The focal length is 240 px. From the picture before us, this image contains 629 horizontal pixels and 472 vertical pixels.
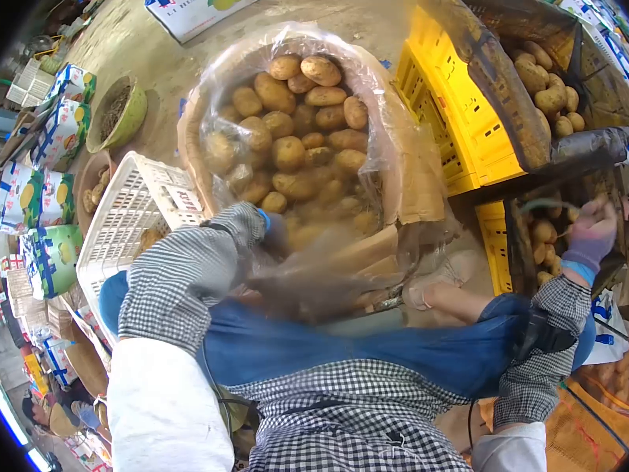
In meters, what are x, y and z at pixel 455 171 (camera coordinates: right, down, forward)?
(0.309, -0.144, 0.456)

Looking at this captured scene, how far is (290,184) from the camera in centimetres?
56.8

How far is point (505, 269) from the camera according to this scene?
528 millimetres

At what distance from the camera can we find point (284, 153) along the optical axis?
1.697 ft

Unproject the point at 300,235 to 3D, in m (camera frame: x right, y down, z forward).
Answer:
(-0.033, -0.001, 0.579)

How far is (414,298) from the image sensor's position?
57.9 centimetres

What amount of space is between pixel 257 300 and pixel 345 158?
0.361 meters

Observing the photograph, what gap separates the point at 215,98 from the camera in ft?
1.468

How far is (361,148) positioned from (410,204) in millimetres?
196

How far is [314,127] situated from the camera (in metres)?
0.584

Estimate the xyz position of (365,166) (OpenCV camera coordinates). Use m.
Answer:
(0.103, -0.140, 0.466)

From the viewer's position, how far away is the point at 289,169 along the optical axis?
545 mm

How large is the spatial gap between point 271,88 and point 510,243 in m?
0.686

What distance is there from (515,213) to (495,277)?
284 millimetres

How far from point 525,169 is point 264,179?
55.1 centimetres

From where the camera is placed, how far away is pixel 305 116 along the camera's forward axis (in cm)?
56.5

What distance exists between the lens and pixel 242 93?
48.3cm
